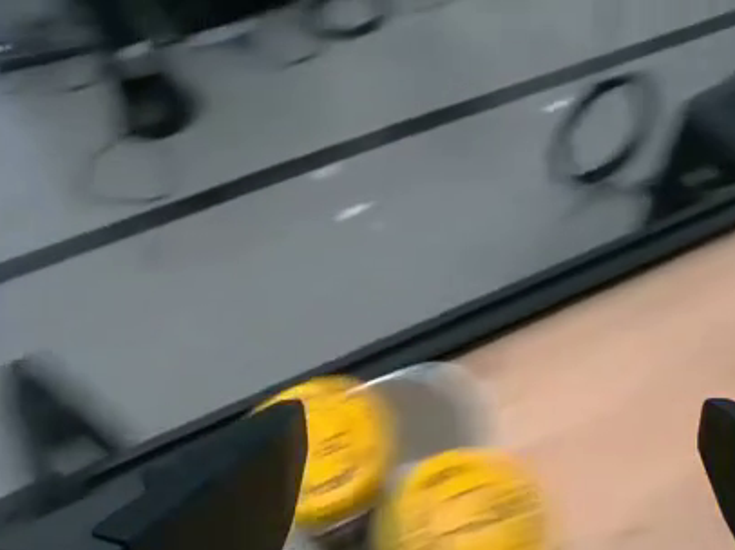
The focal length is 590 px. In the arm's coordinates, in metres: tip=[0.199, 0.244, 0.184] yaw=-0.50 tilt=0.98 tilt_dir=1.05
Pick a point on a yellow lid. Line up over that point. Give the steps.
Yellow lid: at (462, 518)
Going straight down, the gripper lands at: (477, 547)
Offset right in the picture ≈ -0.004 m
Offset up in the picture ≈ 0.008 m
Picture right, in the arm's axes = (cos(yaw), sin(yaw)) = (cos(-0.50), sin(-0.50)) = (0.878, -0.479)
Picture up, in the arm's axes = (-sin(yaw), cos(yaw)) = (0.479, 0.878)
Move = offset right * picture right + offset up * picture up = -0.004 * (0.878, -0.479) + 0.008 * (0.479, 0.878) = (0.000, 0.009) m
Target = tip + move = (0.199, 0.244) + (0.000, 0.009) = (0.199, 0.253) m
Distance to move = sqrt(0.000^2 + 0.009^2) = 0.009 m
Already lined up (within 0.02 m)? 0.009 < 0.02, so yes
